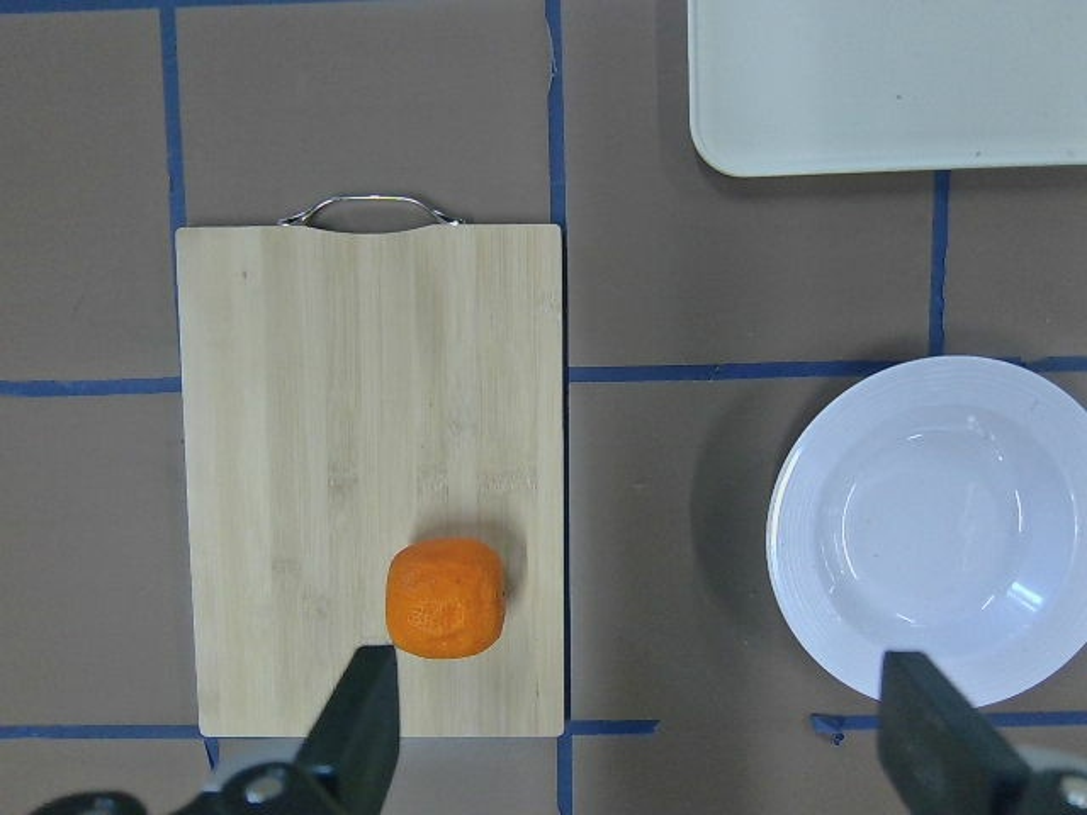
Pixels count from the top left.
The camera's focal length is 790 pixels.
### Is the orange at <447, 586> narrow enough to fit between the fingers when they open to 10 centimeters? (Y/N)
Y

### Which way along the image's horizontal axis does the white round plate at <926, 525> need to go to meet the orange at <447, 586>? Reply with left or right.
Left

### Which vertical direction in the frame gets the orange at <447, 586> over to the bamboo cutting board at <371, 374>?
Up

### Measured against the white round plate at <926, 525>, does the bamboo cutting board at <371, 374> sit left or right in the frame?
Left

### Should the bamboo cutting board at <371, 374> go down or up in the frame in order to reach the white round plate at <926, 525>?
Down

